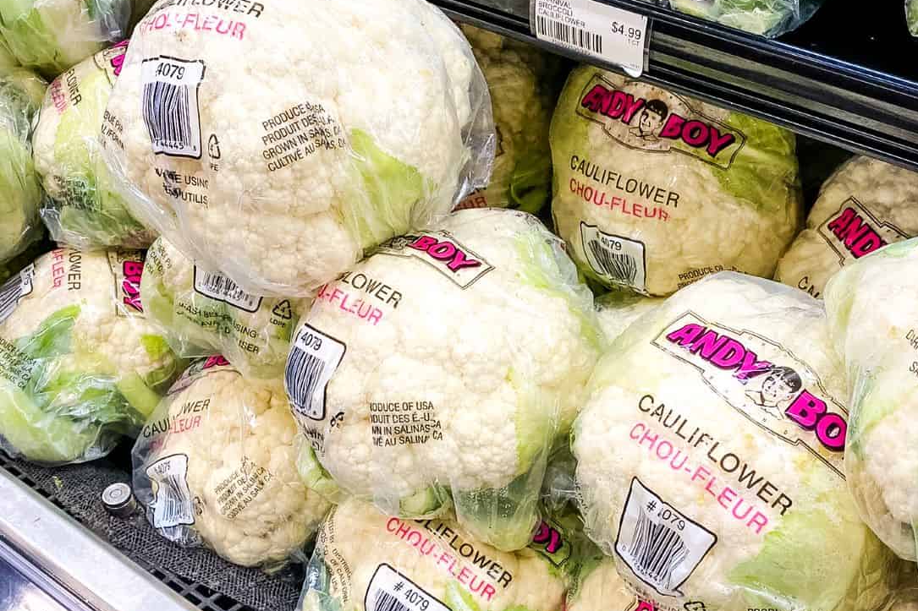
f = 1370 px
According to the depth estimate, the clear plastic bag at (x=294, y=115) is 60.0 cm from the camera.
